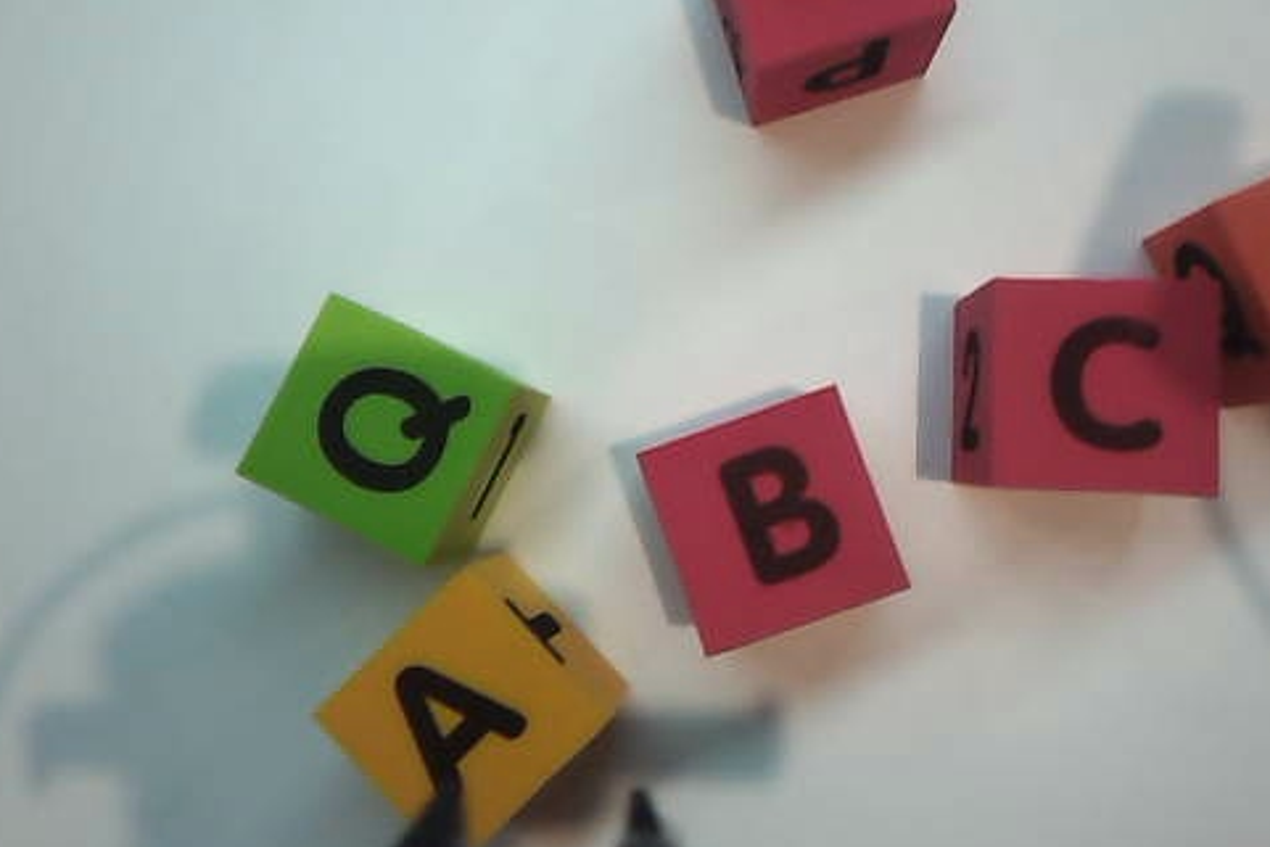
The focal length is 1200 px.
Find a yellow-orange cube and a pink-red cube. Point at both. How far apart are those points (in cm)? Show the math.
Yellow-orange cube: at (481, 697), depth: about 27.7 cm
Pink-red cube: at (1086, 378), depth: about 27.4 cm
Offset across the image: about 15.7 cm
Depth offset = 27.7 - 27.4 = 0.3 cm
Straight-line distance = sqrt(offset across the image^2 + depth offset^2) = sqrt(15.7^2 + 0.3^2) = 15.7 cm
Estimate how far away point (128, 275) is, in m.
0.343
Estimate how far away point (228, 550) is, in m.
0.335
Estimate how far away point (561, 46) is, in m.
0.340
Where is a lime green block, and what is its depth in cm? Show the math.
Pixel: (392, 434)
Edge pixels: (349, 522), (438, 343)
Size in the image = sqrt((438 - 349)^2 + (522 - 343)^2) = 200 px
True size: about 4.7 cm
Depth = focal length * true size / size in the image = 1200 * 4.7 / 200 = 28.2 cm
